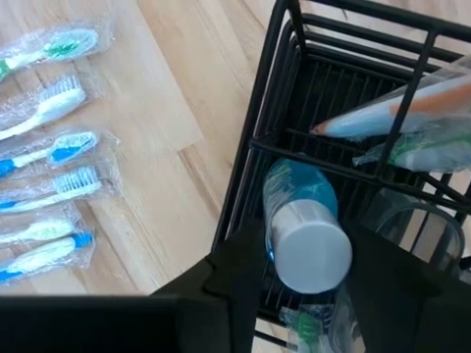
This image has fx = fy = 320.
| the blue-and-white toothbrush located at [39, 260] height off gripper centerline, wrist view | 8 cm down |
| side offset the blue-and-white toothbrush located at [39, 260] | 18 cm to the left |
| end effector tip to the white cap distance | 2 cm |
